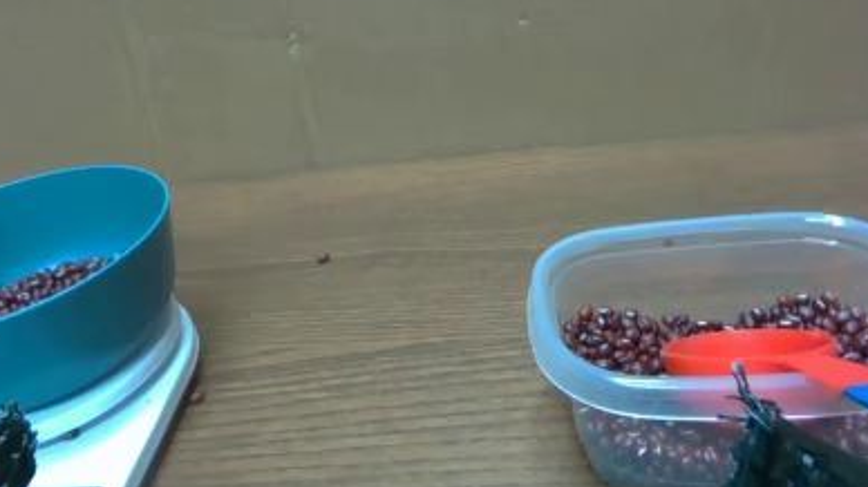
1. Give the horizontal offset in the image from the fingertips to the smooth white plastic scale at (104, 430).
Left: 137 mm.
2. What forward advance puts the fingertips level with the smooth white plastic scale?
193 mm.
3. Project the fingertip-to-blue bowl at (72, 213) vector onto the approach axis: how long is it?
326 mm.
4. The blue bowl, relative to the gripper: left side or right side?
Left.
